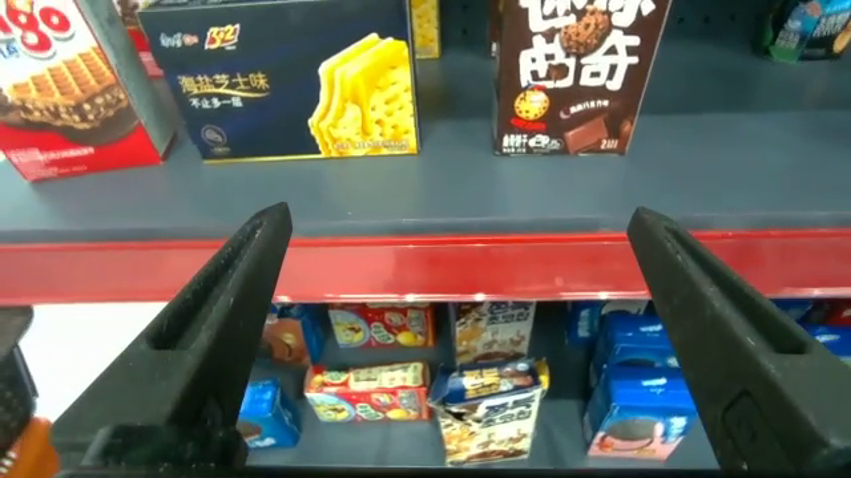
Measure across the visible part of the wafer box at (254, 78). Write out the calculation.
True span ≈ 15.9 cm
Opposite edges: (168, 82), (412, 73)
Span in pixels = √((412 − 168)² + (82 − 73)²) = 244 px
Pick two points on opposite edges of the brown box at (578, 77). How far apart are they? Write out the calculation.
True span ≈ 8.9 cm
Opposite edges: (499, 77), (646, 77)
Span in pixels = 646 − 499 = 147 px
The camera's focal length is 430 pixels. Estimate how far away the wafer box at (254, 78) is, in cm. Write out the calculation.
Distance = focal length × true span ÷ span in pixels = 430 × 15.9 ÷ 244 = 28.0 cm
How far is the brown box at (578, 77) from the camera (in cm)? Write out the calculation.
Distance = focal length × true span ÷ span in pixels = 430 × 8.9 ÷ 147 = 26.0 cm
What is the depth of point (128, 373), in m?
0.072
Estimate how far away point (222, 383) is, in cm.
8.3
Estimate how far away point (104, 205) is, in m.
0.290
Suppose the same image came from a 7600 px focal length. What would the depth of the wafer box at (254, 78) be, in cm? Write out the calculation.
Distance = focal length × true span ÷ span in pixels = 7600 × 15.9 ÷ 244 = 495.2 cm
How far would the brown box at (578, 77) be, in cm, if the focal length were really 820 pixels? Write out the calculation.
Distance = focal length × true span ÷ span in pixels = 820 × 8.9 ÷ 147 = 49.6 cm
